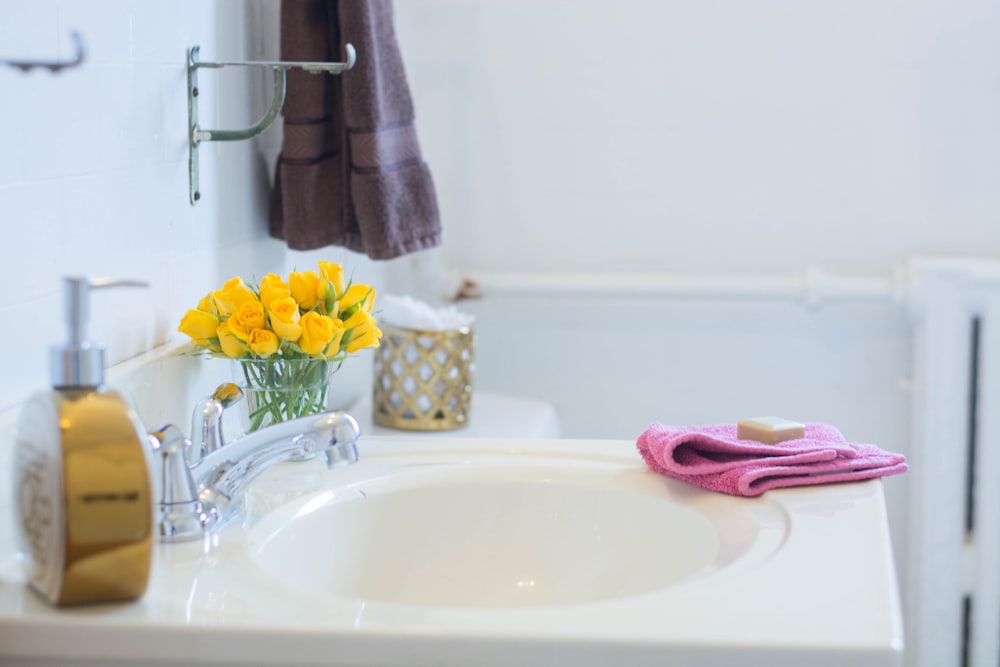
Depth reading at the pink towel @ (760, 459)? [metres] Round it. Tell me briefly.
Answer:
It's roughly 1.4 m from the lens.
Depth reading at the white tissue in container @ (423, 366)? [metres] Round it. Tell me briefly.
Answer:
It's roughly 1.9 m from the lens.
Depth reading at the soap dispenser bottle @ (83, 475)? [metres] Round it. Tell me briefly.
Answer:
It's roughly 1.1 m from the lens.
